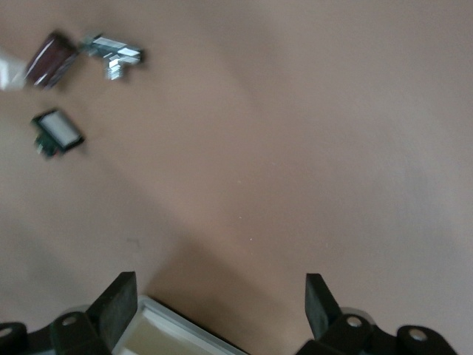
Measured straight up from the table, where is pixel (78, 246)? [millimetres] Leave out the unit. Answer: 0
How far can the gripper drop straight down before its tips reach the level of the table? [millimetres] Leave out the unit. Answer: 184
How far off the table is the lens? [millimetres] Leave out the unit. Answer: 296
